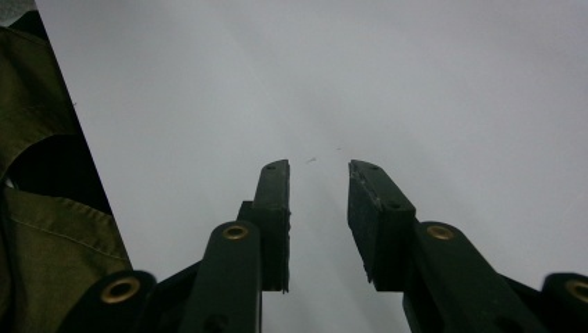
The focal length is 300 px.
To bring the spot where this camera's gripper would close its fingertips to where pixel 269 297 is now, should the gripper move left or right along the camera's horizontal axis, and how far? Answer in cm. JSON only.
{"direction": "left", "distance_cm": 2.2}

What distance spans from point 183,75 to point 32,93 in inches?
6.40

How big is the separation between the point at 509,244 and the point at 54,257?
296mm

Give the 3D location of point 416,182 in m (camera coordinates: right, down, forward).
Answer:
(0.074, 0.010, 0.182)

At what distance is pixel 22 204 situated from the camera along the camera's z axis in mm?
219

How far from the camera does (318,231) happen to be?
0.173 metres

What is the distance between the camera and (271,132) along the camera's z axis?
0.197 meters

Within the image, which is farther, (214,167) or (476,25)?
(476,25)

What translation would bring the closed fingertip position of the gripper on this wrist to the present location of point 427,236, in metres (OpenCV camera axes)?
(0.022, 0.010, -0.044)

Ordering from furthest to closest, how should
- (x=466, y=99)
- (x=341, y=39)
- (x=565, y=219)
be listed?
1. (x=341, y=39)
2. (x=466, y=99)
3. (x=565, y=219)

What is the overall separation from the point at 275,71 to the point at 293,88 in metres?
0.019

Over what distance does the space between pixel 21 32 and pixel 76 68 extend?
171 mm

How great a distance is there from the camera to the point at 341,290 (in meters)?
0.162

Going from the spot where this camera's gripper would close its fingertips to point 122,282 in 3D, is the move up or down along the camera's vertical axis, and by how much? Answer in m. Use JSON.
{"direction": "down", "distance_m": 0.017}

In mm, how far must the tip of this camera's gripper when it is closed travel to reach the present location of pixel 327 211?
69

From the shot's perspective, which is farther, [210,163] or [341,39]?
[341,39]

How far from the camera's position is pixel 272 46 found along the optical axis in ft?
0.730

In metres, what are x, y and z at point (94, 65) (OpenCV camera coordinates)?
(-0.147, -0.074, 0.221)

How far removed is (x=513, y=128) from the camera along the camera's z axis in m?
0.193

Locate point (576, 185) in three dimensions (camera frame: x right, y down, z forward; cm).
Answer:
(16.8, 1.1, 17.8)

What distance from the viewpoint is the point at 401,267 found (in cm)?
7.5

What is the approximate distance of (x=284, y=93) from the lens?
207 millimetres

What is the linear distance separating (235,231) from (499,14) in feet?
0.876

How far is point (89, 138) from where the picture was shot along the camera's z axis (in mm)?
200

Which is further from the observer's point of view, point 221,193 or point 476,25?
point 476,25

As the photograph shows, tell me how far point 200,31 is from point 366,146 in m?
0.154

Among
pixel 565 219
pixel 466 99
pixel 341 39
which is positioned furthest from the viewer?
pixel 341 39
